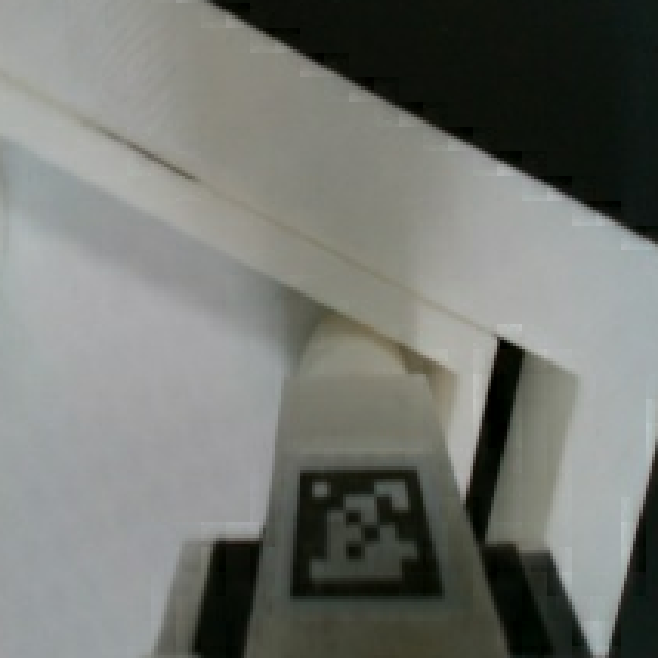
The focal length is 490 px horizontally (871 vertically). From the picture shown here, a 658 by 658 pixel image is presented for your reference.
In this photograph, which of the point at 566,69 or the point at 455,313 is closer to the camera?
the point at 455,313

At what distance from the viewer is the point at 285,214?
10.5cm

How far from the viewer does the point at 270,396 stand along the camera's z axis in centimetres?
13.6

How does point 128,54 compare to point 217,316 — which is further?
point 217,316

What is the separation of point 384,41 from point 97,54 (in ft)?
0.224

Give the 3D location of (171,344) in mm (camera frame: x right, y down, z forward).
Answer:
(-44, 2, 135)

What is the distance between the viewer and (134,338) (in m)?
0.135

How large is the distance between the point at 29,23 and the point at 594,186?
137mm

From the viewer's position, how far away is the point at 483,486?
0.139 meters

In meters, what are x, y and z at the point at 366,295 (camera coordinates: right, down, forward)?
(0.008, -0.004, 0.106)

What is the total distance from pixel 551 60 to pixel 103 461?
0.137 metres

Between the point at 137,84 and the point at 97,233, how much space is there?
0.130 ft

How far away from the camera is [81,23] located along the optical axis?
102mm

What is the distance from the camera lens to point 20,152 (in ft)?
0.423

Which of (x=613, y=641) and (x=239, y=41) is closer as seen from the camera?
(x=239, y=41)

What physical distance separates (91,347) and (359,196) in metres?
0.081

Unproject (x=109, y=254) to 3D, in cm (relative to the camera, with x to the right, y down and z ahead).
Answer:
(-5.9, -1.1, 13.3)

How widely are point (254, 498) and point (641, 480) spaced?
0.096m

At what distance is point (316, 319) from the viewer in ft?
0.437

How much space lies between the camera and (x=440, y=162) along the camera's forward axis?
0.103 m

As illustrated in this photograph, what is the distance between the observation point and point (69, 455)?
0.458ft
